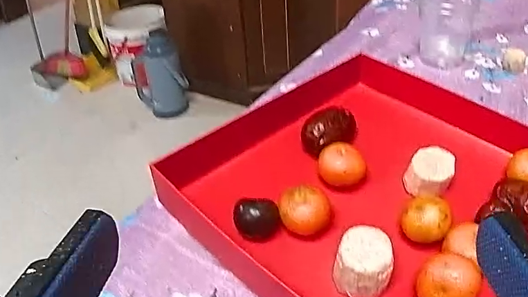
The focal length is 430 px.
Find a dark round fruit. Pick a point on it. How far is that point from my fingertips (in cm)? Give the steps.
Where the fingertips would meet: pixel (297, 199), depth ~ 13.1 cm
Dark round fruit: pixel (255, 214), depth ~ 25.0 cm
Ahead = object depth - fingertip depth = 25.0 - 13.1 = 11.9 cm
Right of the fingertips ~ -2.6 cm
Down from the fingertips ~ 4.1 cm
Total distance = sqrt(ahead**2 + right**2 + down**2) = sqrt(11.9**2 + (-2.6)**2 + 4.1**2) = 12.9 cm
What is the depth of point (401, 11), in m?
0.608
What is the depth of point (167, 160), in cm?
27.4
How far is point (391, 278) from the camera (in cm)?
23.3
